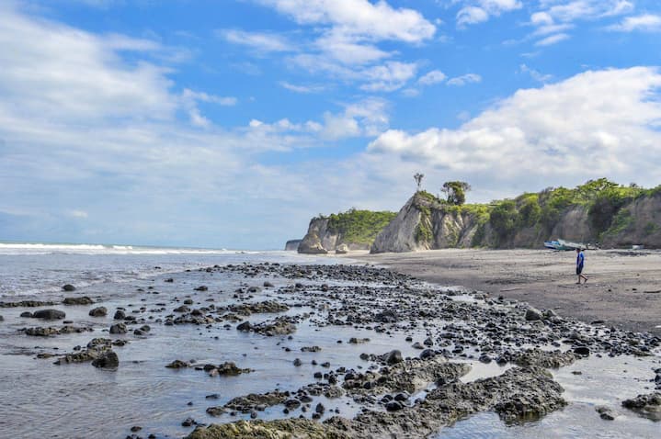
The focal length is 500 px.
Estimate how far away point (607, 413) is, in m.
6.68
